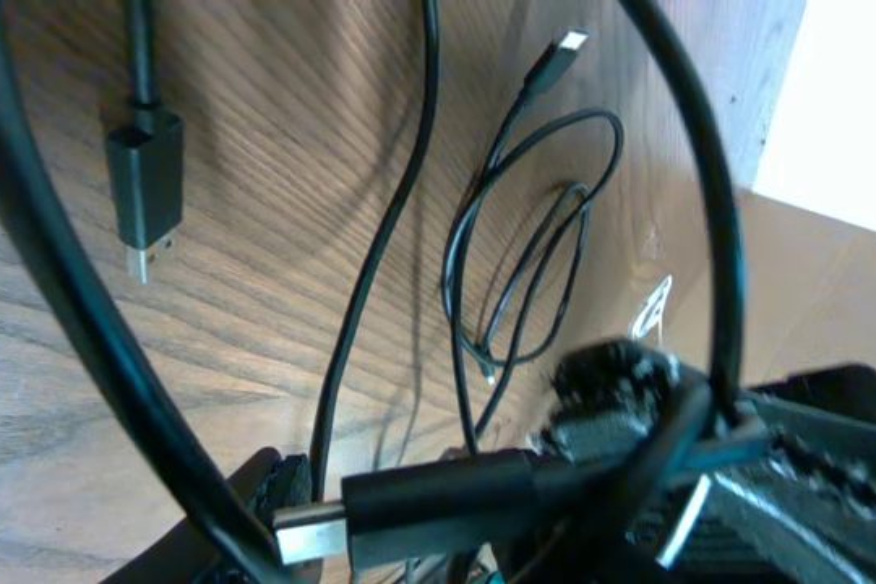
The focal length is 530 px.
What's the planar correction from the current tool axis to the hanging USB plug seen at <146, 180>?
0.055 meters left / 0.043 meters up
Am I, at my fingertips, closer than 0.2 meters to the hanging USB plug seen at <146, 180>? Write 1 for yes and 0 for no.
1
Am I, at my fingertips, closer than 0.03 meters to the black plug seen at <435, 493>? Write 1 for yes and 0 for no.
1
